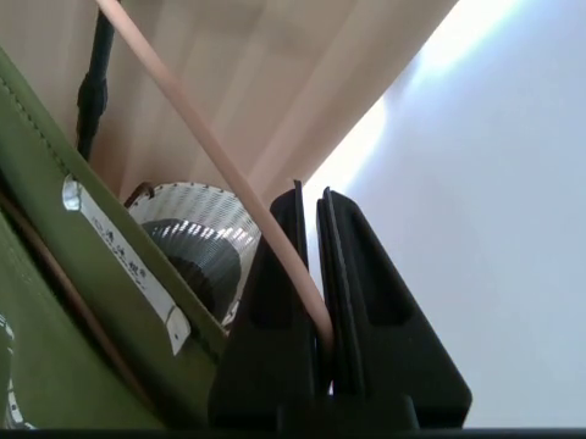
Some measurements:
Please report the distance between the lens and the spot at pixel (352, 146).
The camera is 116.7 cm from the spot at pixel (352, 146).
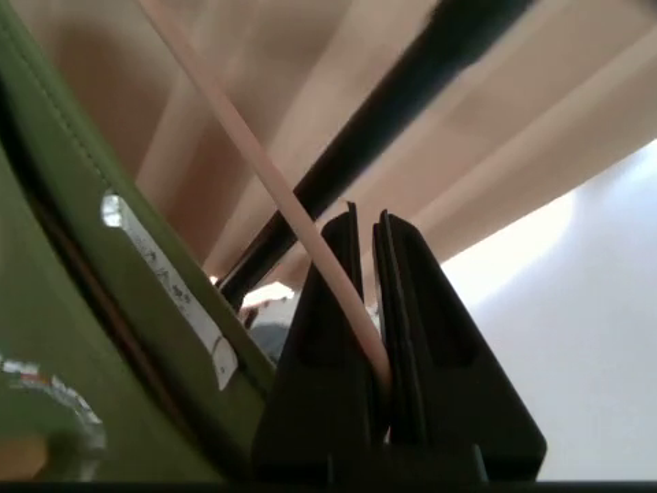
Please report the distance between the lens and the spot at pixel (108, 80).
The camera is 50.9 cm from the spot at pixel (108, 80).
